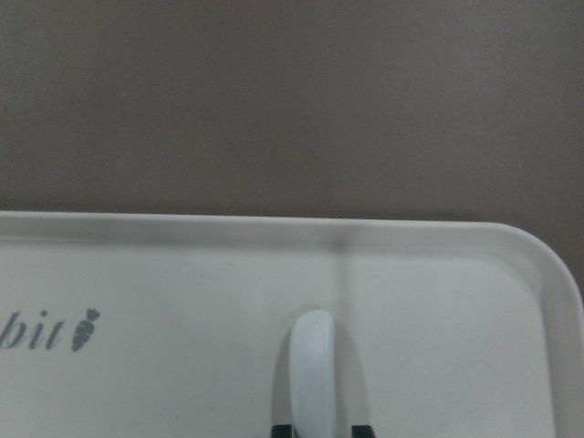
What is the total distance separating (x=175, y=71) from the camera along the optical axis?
198 mm

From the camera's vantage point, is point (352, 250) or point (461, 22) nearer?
point (352, 250)

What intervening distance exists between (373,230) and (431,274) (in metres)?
0.031

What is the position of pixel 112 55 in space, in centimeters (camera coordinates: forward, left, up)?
(19.9, 8.4, 7.8)

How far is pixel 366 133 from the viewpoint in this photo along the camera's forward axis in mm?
192

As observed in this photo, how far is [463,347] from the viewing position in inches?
6.65

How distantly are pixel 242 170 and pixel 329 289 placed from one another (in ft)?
0.210

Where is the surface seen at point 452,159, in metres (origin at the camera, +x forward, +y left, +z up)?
(0.189, -0.071, 0.028)

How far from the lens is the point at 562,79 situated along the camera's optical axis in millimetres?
200

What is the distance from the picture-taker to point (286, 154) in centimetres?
18.9

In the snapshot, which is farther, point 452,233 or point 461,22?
point 461,22

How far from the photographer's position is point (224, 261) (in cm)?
17.6

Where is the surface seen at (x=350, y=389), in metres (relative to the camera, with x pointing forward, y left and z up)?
(0.164, -0.023, -0.065)

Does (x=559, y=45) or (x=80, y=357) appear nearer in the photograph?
(x=80, y=357)

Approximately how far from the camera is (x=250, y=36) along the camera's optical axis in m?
0.203

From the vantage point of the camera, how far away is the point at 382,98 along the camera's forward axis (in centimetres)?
19.6

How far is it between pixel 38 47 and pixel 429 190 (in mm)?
193

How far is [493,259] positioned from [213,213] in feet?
0.391

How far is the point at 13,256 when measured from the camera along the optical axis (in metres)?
0.174

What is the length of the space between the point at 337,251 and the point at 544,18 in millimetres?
157

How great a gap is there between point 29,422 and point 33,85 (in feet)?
0.475
